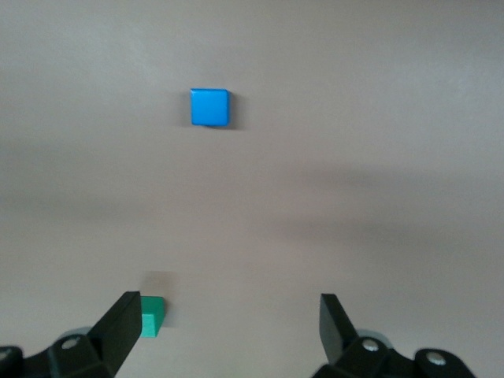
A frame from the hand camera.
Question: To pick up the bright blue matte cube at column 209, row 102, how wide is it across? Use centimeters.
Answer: 5.2 centimeters.

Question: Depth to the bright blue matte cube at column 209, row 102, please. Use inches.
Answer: 16.7 inches.

